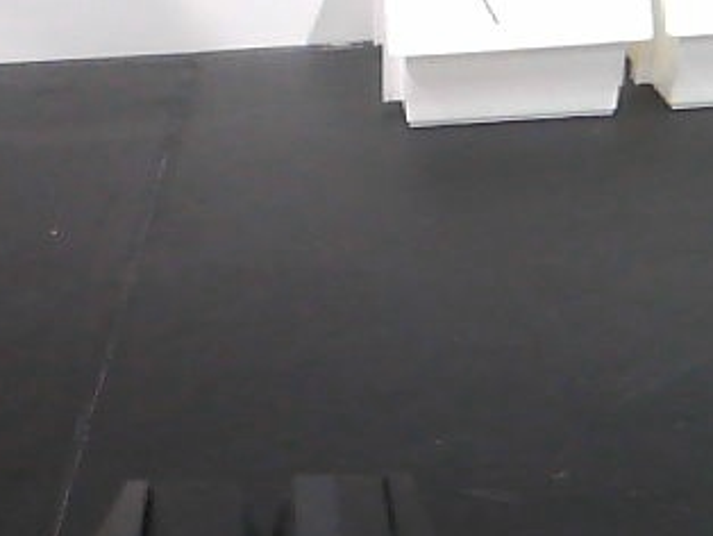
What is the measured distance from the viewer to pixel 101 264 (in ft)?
1.831

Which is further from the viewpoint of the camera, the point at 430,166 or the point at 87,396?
the point at 430,166

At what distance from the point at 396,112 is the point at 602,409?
35.4 cm

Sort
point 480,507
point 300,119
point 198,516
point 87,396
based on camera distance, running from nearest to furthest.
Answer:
point 198,516
point 480,507
point 87,396
point 300,119

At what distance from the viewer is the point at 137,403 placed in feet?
1.455

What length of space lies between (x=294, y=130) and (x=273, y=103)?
0.056m

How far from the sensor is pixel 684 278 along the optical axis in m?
0.520

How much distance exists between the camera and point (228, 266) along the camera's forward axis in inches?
21.63

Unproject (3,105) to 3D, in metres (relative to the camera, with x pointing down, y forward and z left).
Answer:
(-0.117, 0.792, 0.254)

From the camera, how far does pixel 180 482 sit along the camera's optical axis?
1.300ft

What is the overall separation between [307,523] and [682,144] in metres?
0.600

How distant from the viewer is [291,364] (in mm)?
467

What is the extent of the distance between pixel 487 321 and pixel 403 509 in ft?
1.277

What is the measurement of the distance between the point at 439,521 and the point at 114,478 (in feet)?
0.387

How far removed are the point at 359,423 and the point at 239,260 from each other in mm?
158

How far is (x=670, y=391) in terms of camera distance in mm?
440

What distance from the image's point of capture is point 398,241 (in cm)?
56.8

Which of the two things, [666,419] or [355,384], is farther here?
[355,384]

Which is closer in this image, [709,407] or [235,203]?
[709,407]

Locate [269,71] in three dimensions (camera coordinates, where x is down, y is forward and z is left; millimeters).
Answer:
(-147, 834, 65)

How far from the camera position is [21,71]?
0.867m

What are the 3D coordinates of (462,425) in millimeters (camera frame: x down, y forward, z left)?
(59, 423, -39)

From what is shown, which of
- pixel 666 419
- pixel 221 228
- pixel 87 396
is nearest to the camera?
pixel 666 419
